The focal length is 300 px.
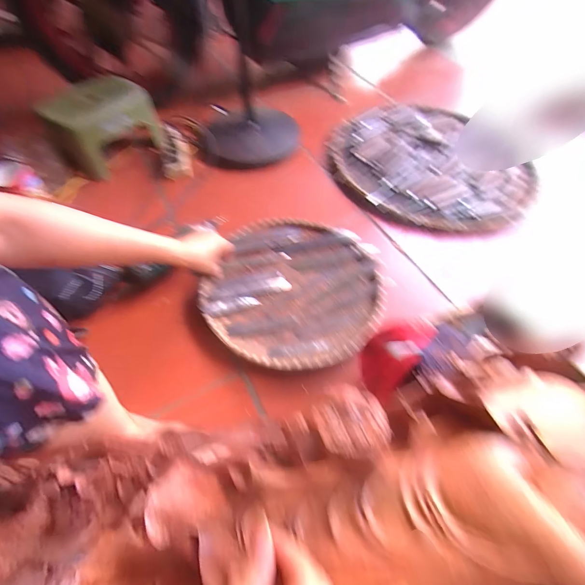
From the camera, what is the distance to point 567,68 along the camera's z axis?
51.01 inches

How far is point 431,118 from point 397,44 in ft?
1.181

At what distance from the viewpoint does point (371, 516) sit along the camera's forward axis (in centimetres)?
19.0

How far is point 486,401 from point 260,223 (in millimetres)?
538

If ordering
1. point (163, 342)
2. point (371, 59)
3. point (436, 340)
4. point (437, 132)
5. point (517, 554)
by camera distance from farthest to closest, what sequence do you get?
point (371, 59)
point (437, 132)
point (163, 342)
point (436, 340)
point (517, 554)

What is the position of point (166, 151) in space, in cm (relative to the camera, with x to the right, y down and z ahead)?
(-32.2, -36.0, 76.0)

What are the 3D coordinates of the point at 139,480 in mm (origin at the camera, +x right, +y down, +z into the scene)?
(-91, 112, 177)

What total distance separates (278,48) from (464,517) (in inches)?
40.92

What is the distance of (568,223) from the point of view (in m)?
0.675

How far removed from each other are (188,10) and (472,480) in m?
1.084

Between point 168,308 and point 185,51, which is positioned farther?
point 185,51

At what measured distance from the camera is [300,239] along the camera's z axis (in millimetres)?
657

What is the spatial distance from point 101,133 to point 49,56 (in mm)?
402

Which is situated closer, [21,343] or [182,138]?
[21,343]

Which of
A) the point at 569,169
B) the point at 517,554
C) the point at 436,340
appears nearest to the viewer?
the point at 517,554

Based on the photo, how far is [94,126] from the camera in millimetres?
657

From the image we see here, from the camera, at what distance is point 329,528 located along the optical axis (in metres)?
0.193

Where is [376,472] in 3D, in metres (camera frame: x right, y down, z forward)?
(0.058, 0.125, 0.206)

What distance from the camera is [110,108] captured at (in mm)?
678

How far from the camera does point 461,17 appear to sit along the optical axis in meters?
1.007

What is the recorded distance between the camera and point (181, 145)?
764 millimetres

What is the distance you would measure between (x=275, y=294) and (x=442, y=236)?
39.0cm

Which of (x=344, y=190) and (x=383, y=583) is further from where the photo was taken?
(x=344, y=190)
